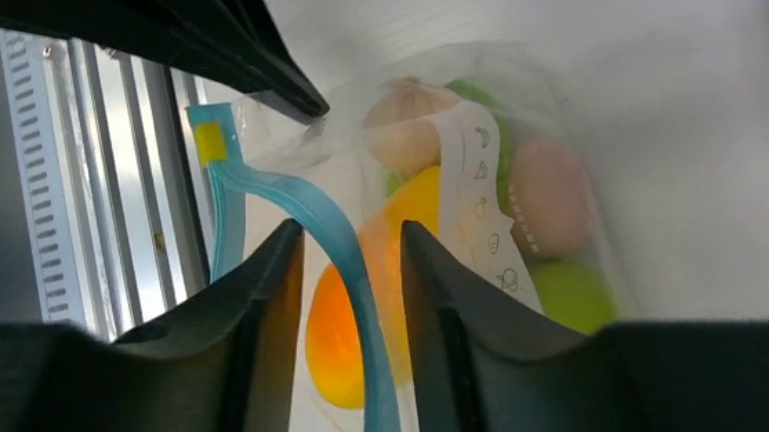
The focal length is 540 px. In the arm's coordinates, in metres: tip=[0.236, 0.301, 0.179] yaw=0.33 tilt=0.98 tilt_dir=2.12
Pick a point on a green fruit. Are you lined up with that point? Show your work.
Green fruit: pixel (570, 289)
Going straight down, the gripper lands at: (351, 230)
Error right in the picture ≈ 0.065 m
Error up in the picture ≈ -0.035 m
Picture right, in the arm's axes = (cos(yaw), sin(yaw)) = (cos(0.33), sin(0.33)) = (0.946, 0.324)
Picture up, in the arm's axes = (-sin(yaw), cos(yaw)) = (-0.324, 0.946)
Move = error right × picture right + error up × picture up = 0.065 × (0.946, 0.324) + (-0.035) × (-0.324, 0.946) = (0.073, -0.012) m
Goal = tip + move = (0.236, 0.301) + (0.073, -0.012) = (0.309, 0.289) m
Length of the move = √(0.073² + (-0.012)²) = 0.074 m
Lined up (within 0.02 m)? 0.074 ≥ 0.02, so no
